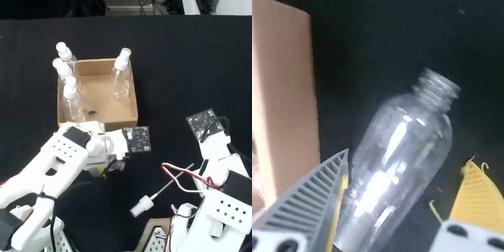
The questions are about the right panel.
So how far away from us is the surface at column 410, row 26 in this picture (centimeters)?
14.5cm
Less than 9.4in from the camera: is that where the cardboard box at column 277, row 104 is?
Yes
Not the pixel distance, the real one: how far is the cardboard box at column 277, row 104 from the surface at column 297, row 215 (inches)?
2.3in
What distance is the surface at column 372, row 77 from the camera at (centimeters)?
15.9cm
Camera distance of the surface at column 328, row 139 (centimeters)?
17.9cm
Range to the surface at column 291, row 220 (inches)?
3.3in
